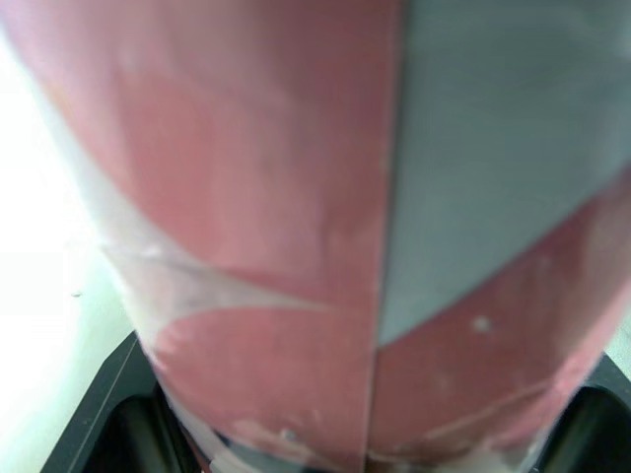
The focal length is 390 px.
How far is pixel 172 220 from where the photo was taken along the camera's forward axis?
0.142ft

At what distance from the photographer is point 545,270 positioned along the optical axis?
0.164 ft

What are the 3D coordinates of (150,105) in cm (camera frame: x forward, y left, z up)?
(4.2, 1.8, 1.4)

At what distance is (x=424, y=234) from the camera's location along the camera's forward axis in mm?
44

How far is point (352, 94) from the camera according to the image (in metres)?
0.040

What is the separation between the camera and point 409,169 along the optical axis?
0.043 m

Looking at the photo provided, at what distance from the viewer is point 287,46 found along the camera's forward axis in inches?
1.52

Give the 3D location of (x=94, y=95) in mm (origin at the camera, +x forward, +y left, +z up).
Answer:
(47, 27, 17)

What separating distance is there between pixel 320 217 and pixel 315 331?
0.041 feet

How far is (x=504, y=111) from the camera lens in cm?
4.4

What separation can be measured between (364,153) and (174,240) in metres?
0.023

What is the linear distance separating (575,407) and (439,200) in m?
0.041

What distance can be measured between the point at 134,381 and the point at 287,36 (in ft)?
0.181

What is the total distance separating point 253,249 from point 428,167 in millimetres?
21

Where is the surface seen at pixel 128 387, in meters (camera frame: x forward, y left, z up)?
(0.060, 0.030, -0.024)

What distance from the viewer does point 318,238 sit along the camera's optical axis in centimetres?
4.1

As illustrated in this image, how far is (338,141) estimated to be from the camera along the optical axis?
4.0 centimetres
